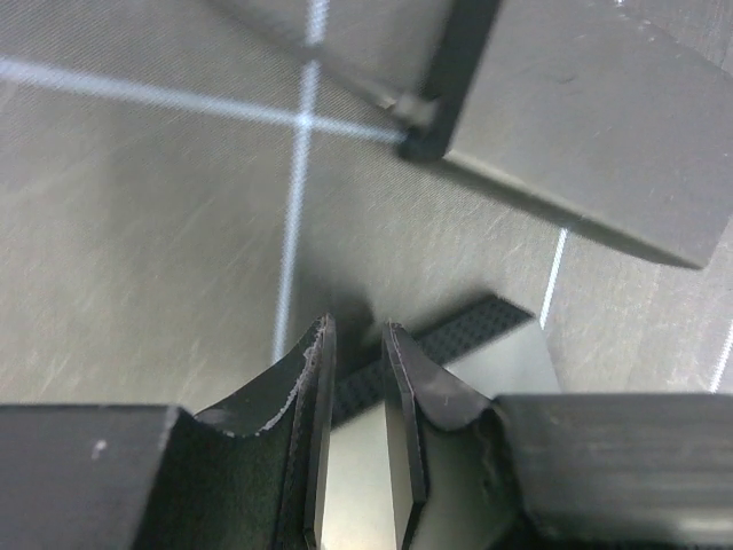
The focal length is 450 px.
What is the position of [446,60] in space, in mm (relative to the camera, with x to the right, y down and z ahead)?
(23, -64, 133)

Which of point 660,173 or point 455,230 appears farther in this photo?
point 455,230

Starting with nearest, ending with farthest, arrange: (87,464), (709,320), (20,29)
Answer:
(87,464), (20,29), (709,320)

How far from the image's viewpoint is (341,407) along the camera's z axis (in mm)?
152

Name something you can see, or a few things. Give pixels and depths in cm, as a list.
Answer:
- box [596, 125]: 12.4 cm
- small plug [414, 112]: 12.8 cm
- thin flat plate [510, 355]: 15.9 cm

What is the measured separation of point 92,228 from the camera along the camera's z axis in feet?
0.428

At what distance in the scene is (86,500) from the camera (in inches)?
1.16

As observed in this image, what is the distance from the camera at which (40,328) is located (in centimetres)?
13.3

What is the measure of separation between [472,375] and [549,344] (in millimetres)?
50

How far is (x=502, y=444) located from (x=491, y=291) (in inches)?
5.49

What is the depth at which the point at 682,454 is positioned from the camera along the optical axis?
32mm

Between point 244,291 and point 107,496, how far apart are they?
12.0cm

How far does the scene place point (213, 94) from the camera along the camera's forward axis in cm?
13.0

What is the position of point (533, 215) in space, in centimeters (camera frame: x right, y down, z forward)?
(6.2, -2.3, 16.8)

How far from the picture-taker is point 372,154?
14.7 cm

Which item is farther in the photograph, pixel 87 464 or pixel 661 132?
pixel 661 132

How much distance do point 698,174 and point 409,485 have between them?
133mm

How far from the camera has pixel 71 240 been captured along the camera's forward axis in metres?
0.130
